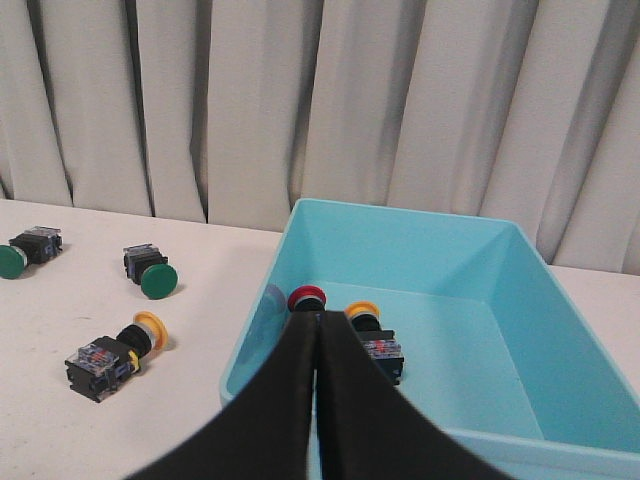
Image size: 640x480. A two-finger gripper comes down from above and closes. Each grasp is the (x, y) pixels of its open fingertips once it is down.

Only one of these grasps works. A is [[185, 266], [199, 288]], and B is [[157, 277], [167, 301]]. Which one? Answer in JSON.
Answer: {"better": "B", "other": "misses"}

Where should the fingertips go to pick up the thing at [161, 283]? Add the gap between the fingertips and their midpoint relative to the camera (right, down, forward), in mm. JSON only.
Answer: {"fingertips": [[124, 300], [190, 279]], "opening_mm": 75, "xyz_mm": [-169, 65, 528]}

